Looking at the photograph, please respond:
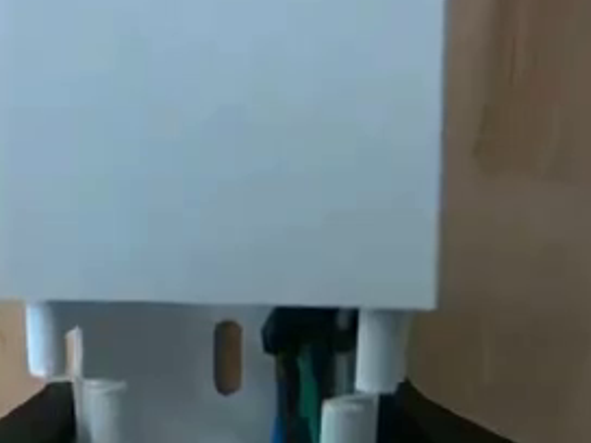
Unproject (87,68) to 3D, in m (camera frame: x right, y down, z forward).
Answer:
(-0.022, -0.016, 0.074)

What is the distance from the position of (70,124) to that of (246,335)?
0.127ft

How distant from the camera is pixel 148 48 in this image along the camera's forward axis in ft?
0.25

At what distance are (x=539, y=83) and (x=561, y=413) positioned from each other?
0.178 ft

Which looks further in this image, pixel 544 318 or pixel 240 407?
pixel 544 318

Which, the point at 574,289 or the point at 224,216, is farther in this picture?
the point at 574,289

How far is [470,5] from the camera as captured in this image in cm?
12.6

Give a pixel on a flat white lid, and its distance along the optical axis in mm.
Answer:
[211,92], 76 mm

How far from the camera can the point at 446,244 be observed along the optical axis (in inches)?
4.91

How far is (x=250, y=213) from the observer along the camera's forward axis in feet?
0.25

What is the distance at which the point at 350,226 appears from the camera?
0.08 meters

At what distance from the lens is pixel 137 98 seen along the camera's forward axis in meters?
0.07

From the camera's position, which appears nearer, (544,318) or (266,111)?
(266,111)

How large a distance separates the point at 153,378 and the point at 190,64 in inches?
1.64

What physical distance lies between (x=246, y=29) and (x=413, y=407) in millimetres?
54

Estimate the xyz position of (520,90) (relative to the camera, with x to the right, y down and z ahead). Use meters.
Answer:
(0.035, -0.021, 0.126)

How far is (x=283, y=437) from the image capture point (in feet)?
0.31

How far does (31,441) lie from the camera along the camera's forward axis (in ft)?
0.25
